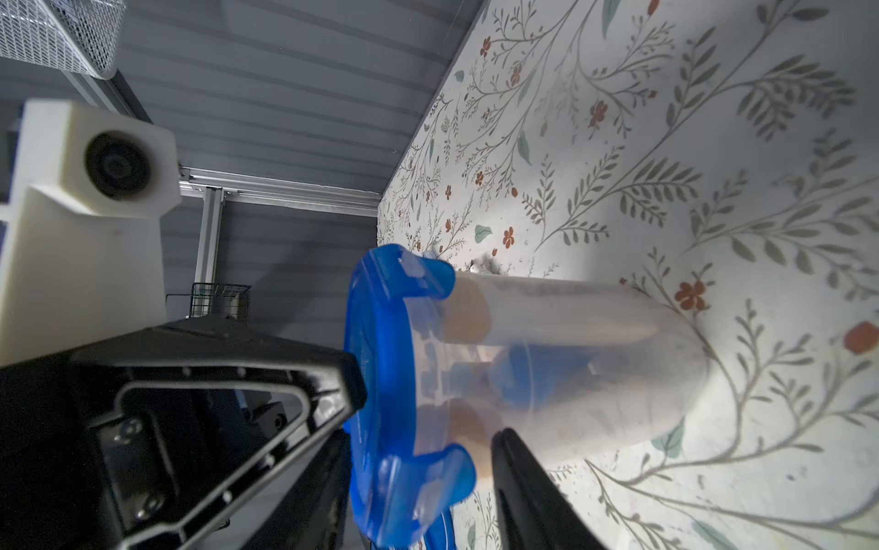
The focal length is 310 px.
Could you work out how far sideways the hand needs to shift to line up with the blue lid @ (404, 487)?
0.6 cm left
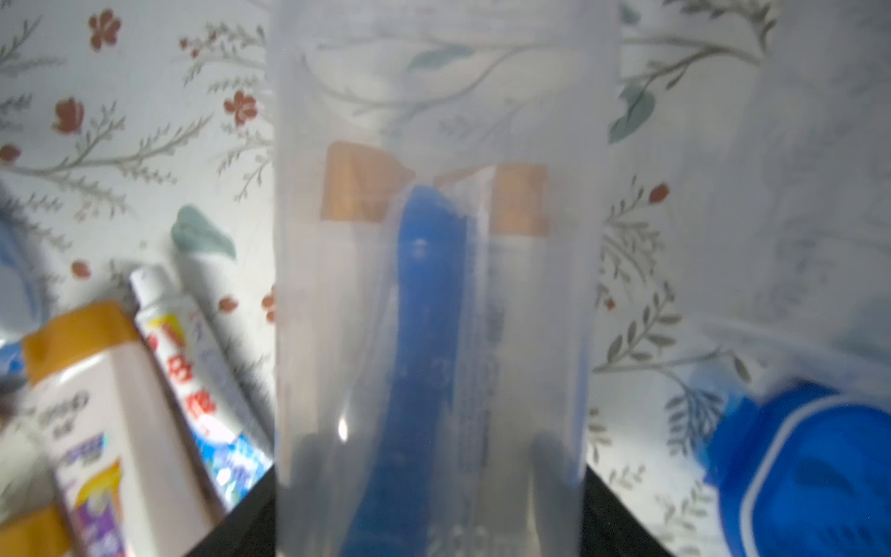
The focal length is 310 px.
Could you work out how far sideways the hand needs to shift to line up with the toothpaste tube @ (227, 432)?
7.6 cm left
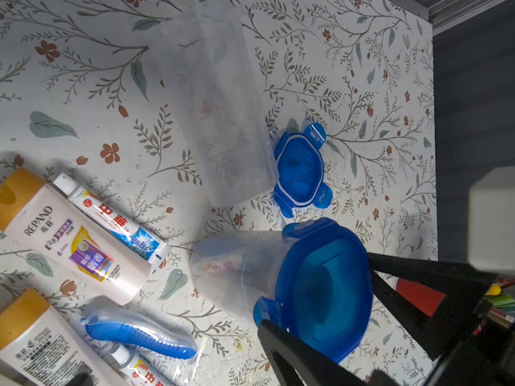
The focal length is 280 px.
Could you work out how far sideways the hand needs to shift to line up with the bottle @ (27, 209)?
13.5 cm left
